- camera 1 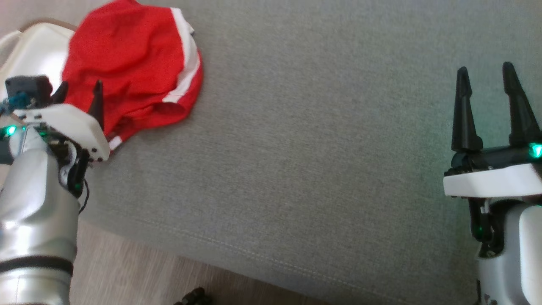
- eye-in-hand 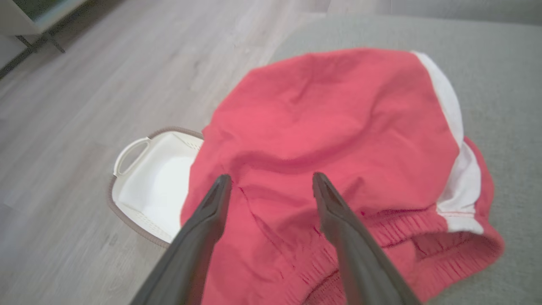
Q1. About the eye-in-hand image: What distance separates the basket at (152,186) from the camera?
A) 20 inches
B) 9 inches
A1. A

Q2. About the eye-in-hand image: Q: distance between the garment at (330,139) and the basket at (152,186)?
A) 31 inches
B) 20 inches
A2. B

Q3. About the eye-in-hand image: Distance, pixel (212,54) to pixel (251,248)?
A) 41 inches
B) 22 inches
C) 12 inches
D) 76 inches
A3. A

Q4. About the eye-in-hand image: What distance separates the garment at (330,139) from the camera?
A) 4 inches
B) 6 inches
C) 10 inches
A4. B

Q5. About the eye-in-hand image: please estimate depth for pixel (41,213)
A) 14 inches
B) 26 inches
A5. B

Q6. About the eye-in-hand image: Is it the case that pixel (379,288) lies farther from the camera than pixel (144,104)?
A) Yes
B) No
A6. B

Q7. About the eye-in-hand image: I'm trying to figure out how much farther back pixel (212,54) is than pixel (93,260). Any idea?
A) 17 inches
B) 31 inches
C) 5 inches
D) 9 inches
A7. A

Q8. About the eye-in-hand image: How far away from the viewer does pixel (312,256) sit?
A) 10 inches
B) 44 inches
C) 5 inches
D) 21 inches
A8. C

